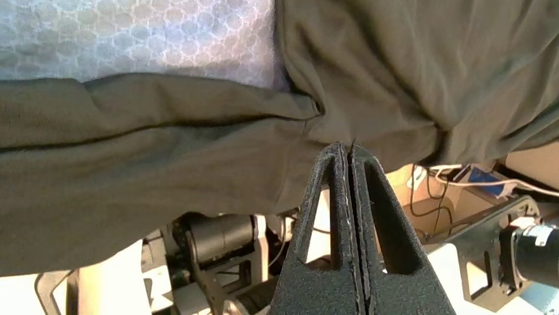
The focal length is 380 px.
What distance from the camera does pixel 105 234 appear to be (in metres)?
0.21

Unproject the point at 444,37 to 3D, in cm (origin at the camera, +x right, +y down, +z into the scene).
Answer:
(11.3, -8.2, 25.2)

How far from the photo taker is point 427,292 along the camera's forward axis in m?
0.07

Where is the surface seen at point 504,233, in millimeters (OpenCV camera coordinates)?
(316, 107, 501)

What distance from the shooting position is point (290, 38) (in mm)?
195

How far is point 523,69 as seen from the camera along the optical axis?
0.32m

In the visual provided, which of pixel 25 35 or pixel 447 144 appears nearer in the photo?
pixel 25 35

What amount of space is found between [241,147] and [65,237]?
0.322 ft

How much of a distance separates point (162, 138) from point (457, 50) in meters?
0.21

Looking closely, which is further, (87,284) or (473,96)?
(87,284)

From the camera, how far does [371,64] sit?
0.23m

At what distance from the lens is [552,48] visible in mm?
322

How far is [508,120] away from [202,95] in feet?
1.10

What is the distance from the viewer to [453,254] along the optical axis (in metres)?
0.47

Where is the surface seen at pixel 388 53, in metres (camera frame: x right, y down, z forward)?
(0.065, -0.062, 0.223)

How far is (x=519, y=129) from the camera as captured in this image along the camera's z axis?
0.40m

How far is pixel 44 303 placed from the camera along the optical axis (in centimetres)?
60.7

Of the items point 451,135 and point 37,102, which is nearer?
point 37,102

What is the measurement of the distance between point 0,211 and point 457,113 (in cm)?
28.5

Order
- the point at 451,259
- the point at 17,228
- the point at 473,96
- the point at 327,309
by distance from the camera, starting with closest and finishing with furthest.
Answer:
the point at 327,309 → the point at 17,228 → the point at 473,96 → the point at 451,259

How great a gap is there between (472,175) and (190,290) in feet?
3.46

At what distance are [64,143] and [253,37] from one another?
0.10 m

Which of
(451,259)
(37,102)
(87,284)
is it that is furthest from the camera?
(87,284)
